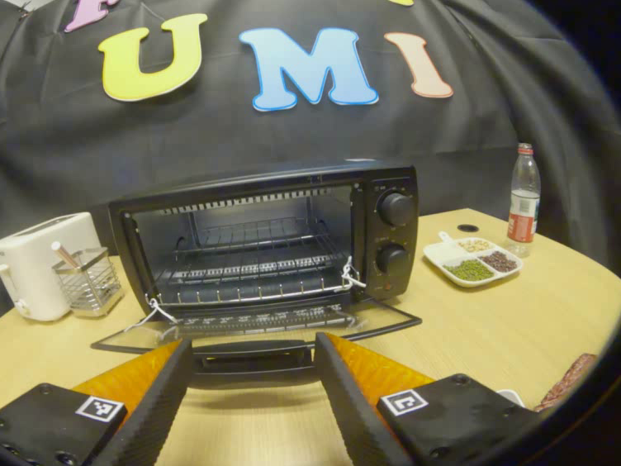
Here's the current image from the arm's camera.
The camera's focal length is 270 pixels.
> closer one? the point at (367, 397) / the electric oven at pixel (265, 237)
Answer in a sentence.
When the point at (367, 397) and the electric oven at pixel (265, 237) are compared by distance to the camera, the closer is the point at (367, 397).
> How far does the point at (438, 320) lie from the point of view of this shot (centimeters)? Answer in a sentence.
Looking through the camera, the point at (438, 320) is about 30.9 centimeters away.
> Straight-line distance, the white toaster at pixel (43, 265) to the electric oven at pixel (265, 237) (centimeters)? Answer in a sentence.
The estimated distance from the electric oven at pixel (265, 237) to the white toaster at pixel (43, 265) is 43.4 centimeters.
> What depth would a depth sensor at the camera report for the point at (432, 180) (centimeters)? Answer in a sentence.
In this image, the depth of the point at (432, 180) is roughly 74.7 centimeters.
> Work out how far the white toaster at pixel (43, 265) is from the camera's viewpoint. Answer in centimeters. Answer in a sentence.
The camera sees the white toaster at pixel (43, 265) at a depth of 26.2 centimeters.
